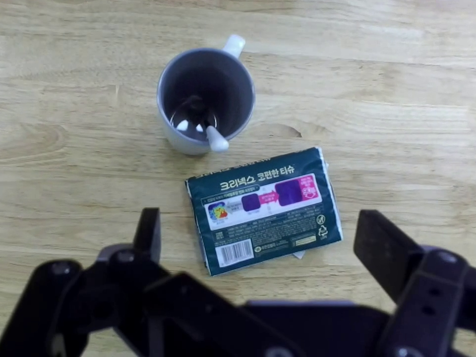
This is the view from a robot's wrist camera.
Measured along its longest side, the green packet @ (263, 201) is about 15.8 cm.
Measured across, the green packet @ (263, 201) comes to 10.9 cm.
The mug @ (206, 82) lies at roughly 37.3 cm from the camera.
The straight-line distance between the green packet @ (263, 201) and the mug @ (206, 82) is 14.2 cm.
